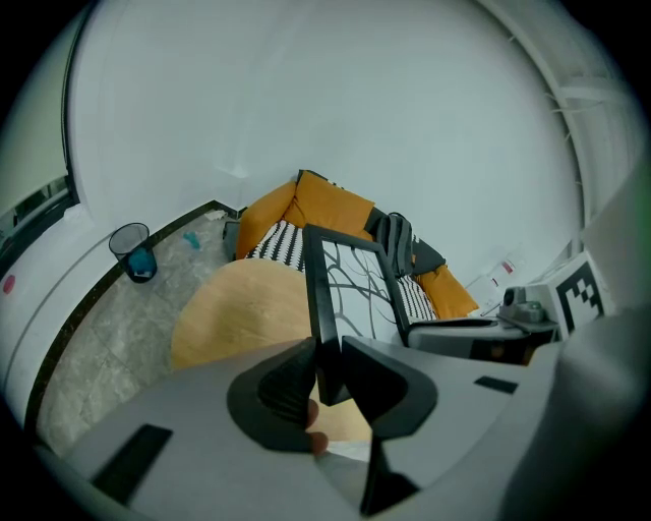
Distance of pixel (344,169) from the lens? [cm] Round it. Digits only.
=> 94
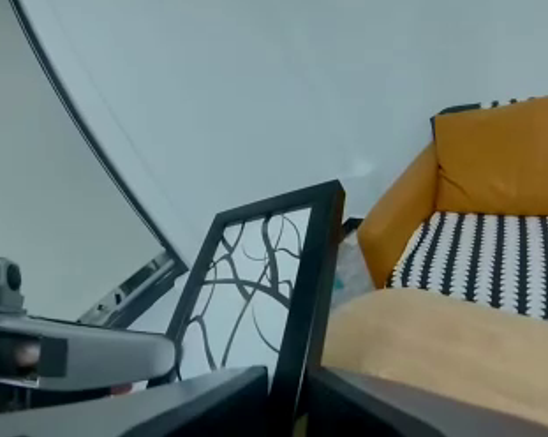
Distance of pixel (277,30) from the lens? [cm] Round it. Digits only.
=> 119
